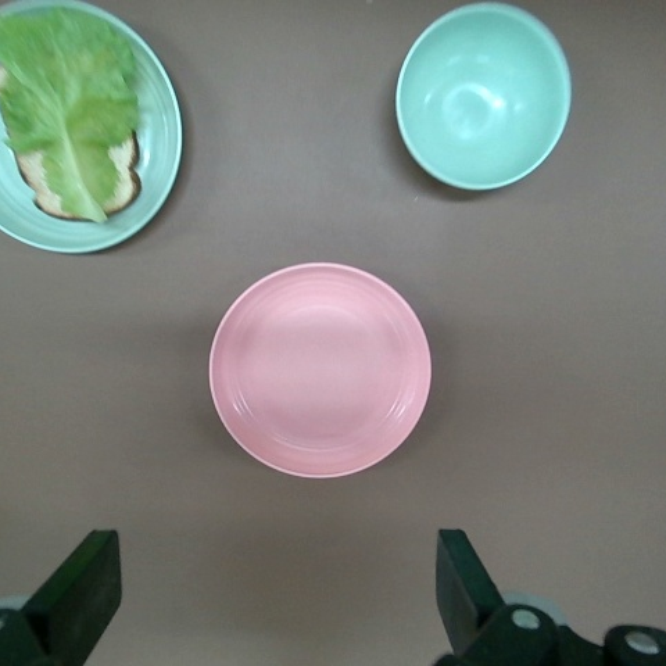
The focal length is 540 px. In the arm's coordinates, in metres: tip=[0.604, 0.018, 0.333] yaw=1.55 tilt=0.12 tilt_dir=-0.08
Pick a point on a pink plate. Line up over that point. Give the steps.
Pink plate: at (319, 353)
Spot straight below the gripper: (305, 328)
Offset right in the image ~ 0.013 m
Offset up in the image ~ -0.023 m
Image right, in the arm's axes = (cos(yaw), sin(yaw)) = (cos(1.55), sin(1.55)) = (0.021, 1.000)
Image up, in the arm's axes = (-sin(yaw), cos(yaw)) = (-1.000, 0.021)
Move = offset right * image right + offset up * image up = 0.013 * (0.021, 1.000) + (-0.023) * (-1.000, 0.021) = (0.023, 0.013) m
New position = tip + move = (0.604, 0.018) + (0.023, 0.013) = (0.627, 0.031) m
Length of the move = sqrt(0.023**2 + 0.013**2) = 0.026 m
Lined up already (within 0.02 m)? 0.026 >= 0.02, so no
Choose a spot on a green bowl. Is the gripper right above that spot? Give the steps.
Green bowl: at (483, 90)
Spot straight below the gripper: (305, 328)
Offset right in the image ~ 0.156 m
Offset up in the image ~ 0.203 m
Image right, in the arm's axes = (cos(yaw), sin(yaw)) = (cos(1.55), sin(1.55)) = (0.021, 1.000)
Image up, in the arm's axes = (-sin(yaw), cos(yaw)) = (-1.000, 0.021)
Move = offset right * image right + offset up * image up = 0.156 * (0.021, 1.000) + 0.203 * (-1.000, 0.021) = (-0.200, 0.160) m
New position = tip + move = (0.604, 0.018) + (-0.200, 0.160) = (0.404, 0.178) m
Length of the move = sqrt((-0.200)**2 + 0.160**2) = 0.256 m
Lined up (within 0.02 m)? 0.256 >= 0.02, so no
